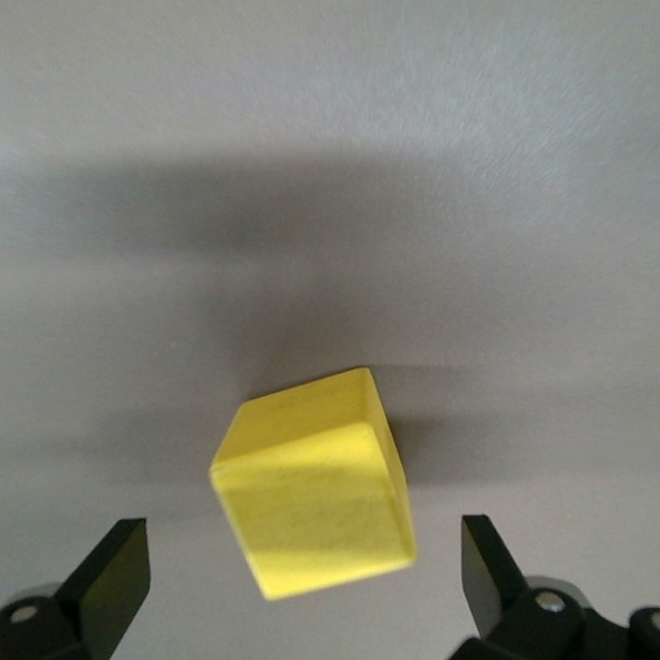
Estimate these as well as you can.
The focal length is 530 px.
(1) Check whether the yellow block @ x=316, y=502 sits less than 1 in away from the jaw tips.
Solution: Yes
